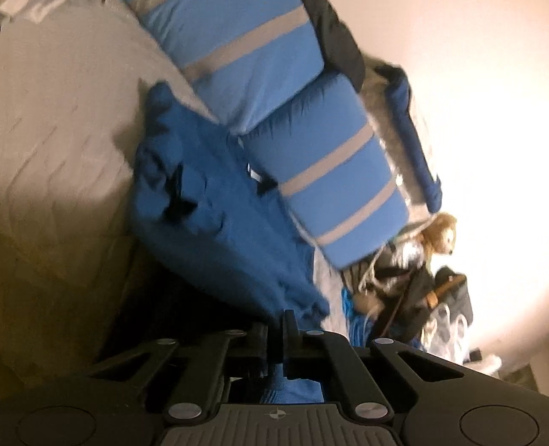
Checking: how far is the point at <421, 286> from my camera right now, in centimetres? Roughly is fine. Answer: roughly 106 centimetres
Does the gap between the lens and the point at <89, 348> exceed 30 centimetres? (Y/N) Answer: N
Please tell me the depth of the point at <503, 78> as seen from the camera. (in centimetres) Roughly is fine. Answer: roughly 95 centimetres
